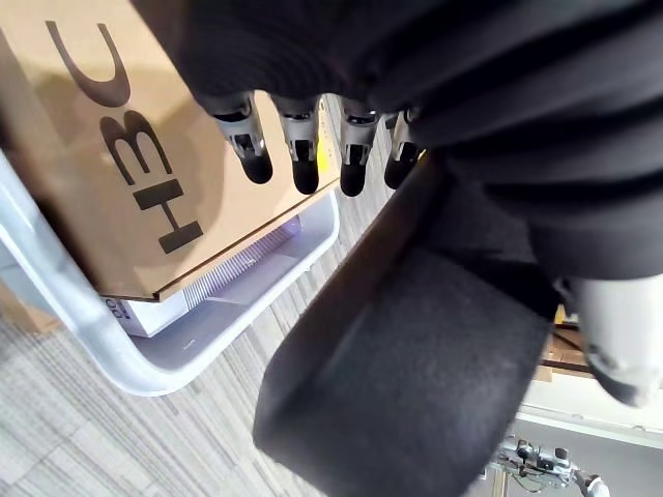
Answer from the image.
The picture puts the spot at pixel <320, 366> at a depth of 3.0 inches.
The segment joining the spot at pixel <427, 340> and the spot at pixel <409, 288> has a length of 0.5 inches.
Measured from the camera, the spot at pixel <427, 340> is 3.2 inches away.
